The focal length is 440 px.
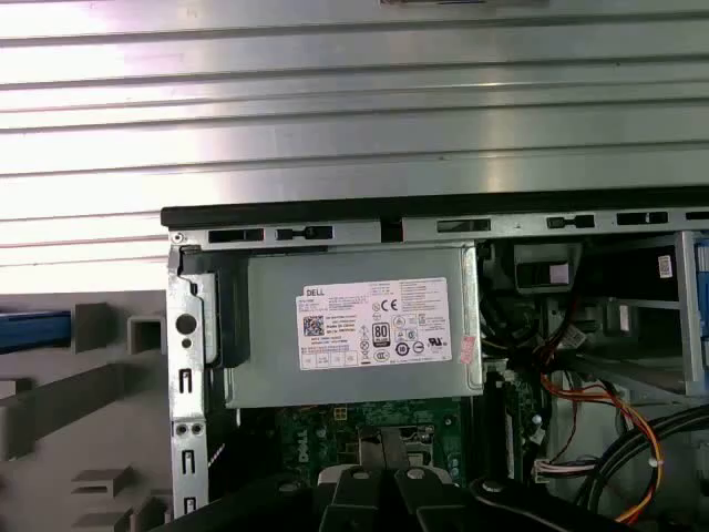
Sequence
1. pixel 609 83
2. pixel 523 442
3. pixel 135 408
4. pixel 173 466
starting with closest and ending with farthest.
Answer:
pixel 173 466 < pixel 523 442 < pixel 135 408 < pixel 609 83

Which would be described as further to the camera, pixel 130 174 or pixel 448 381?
pixel 130 174

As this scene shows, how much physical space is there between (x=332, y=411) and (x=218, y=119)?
269 mm

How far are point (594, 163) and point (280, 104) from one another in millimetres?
284

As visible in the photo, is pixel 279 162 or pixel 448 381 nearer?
pixel 448 381

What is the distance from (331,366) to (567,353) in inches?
8.09

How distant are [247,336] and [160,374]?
0.195 m

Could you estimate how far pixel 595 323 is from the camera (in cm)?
37.0

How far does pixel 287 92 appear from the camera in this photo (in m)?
0.385

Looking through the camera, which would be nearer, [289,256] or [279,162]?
[289,256]

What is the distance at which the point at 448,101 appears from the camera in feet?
1.272

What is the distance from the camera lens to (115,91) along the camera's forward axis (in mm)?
382

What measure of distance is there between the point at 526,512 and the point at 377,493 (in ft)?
0.109

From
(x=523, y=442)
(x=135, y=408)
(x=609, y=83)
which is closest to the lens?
(x=523, y=442)

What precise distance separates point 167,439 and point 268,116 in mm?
290

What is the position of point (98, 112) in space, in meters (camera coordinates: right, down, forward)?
(-0.226, -0.140, 0.381)

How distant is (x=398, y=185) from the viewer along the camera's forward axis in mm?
385

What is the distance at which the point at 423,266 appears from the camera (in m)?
0.224

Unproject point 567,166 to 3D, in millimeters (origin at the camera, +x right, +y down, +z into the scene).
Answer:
(190, -93, 388)

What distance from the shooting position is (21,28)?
382mm

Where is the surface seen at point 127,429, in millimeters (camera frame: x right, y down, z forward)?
(-191, 133, 366)

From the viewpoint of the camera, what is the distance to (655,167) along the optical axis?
39.0 cm

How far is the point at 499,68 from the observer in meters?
0.389
